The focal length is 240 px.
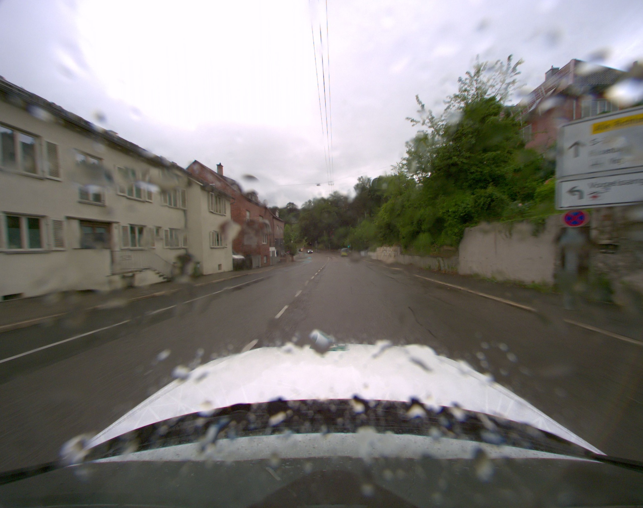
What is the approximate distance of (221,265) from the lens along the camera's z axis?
19.8 m

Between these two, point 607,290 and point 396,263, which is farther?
point 396,263

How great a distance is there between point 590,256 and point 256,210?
105 ft

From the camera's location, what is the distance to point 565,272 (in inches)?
310

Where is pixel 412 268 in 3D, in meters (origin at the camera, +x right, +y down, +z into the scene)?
(7.30, 1.29, 20.31)

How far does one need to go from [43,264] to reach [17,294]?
113cm

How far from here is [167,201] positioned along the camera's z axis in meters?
15.1

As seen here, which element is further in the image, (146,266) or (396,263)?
(396,263)

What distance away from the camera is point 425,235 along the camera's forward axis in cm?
2066

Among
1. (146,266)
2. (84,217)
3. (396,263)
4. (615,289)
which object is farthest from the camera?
(396,263)

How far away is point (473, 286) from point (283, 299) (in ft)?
25.0

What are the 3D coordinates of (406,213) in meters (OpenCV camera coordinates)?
(8.49, -4.02, 25.35)

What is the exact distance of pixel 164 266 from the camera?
14839 millimetres

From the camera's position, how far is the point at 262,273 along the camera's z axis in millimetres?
19649

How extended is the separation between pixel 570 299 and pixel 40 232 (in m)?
17.5

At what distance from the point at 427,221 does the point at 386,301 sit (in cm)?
1285

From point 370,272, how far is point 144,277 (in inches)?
547

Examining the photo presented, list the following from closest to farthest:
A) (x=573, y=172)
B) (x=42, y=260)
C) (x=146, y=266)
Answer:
(x=573, y=172) < (x=42, y=260) < (x=146, y=266)

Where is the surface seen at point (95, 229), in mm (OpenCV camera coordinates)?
(-10210, -1014, 10677)

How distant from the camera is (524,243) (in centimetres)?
928

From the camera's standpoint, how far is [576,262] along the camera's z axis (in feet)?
24.6

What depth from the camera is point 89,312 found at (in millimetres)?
6587

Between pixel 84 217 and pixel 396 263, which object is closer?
pixel 84 217
